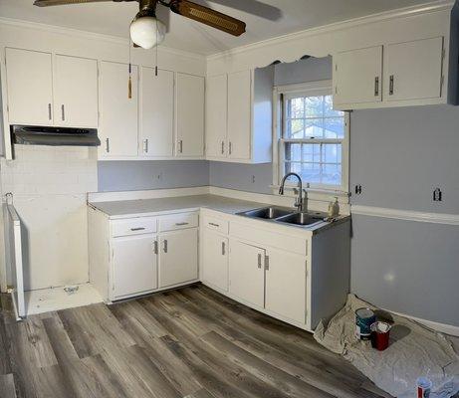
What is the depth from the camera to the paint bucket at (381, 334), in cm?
285.2
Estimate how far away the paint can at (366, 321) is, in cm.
295.9
